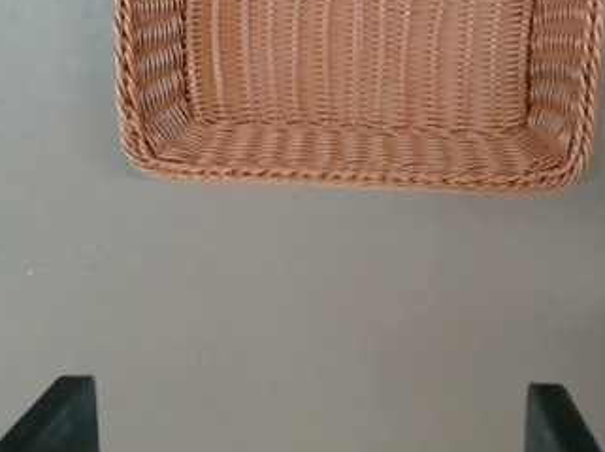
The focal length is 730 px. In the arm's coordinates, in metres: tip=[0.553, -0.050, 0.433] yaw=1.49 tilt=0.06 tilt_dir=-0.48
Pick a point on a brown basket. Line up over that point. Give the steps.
Brown basket: at (349, 8)
Spot straight below the gripper: (357, 155)
Error right in the picture ~ -0.004 m
Error up in the picture ~ 0.112 m
Picture right, in the arm's axes = (cos(yaw), sin(yaw)) = (cos(1.49), sin(1.49)) = (0.081, 0.997)
Picture up, in the arm's axes = (-sin(yaw), cos(yaw)) = (-0.997, 0.081)
Move = error right * picture right + error up * picture up = -0.004 * (0.081, 0.997) + 0.112 * (-0.997, 0.081) = (-0.112, 0.005) m
Goal = tip + move = (0.553, -0.050) + (-0.112, 0.005) = (0.441, -0.045) m
Distance to move = sqrt((-0.112)**2 + 0.005**2) = 0.112 m
Lined up before moving (within 0.02 m)? 0.112 >= 0.02, so no
